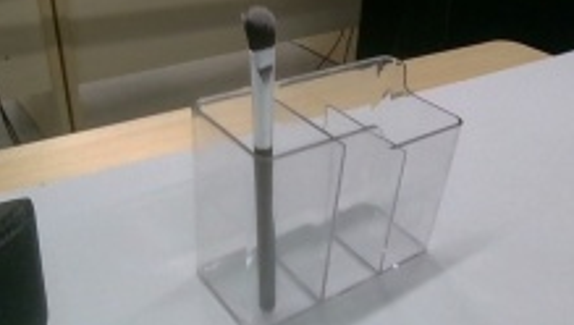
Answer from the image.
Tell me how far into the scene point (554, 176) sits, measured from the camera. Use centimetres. Roughly 42.1 centimetres.
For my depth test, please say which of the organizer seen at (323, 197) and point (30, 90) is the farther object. Point (30, 90).
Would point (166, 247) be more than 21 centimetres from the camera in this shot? Yep.
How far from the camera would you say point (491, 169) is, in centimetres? Roughly 42.5 centimetres.
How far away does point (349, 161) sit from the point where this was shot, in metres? Roughly 0.249 metres.
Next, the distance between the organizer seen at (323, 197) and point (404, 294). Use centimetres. Roughly 9.0 centimetres.
